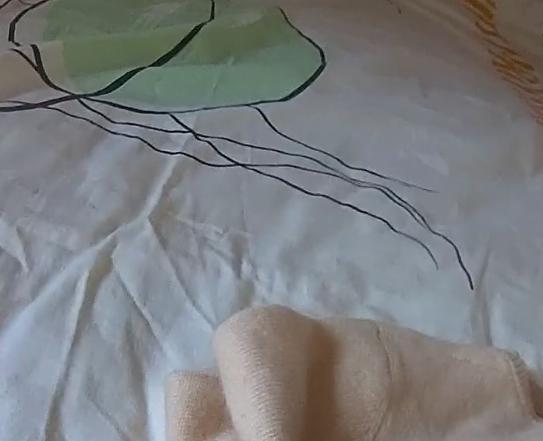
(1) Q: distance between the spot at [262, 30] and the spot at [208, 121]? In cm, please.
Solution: 16.0 centimeters.
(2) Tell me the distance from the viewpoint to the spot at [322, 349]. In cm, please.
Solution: 17.1 centimeters.
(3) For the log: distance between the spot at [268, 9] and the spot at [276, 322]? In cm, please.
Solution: 39.2 centimeters.
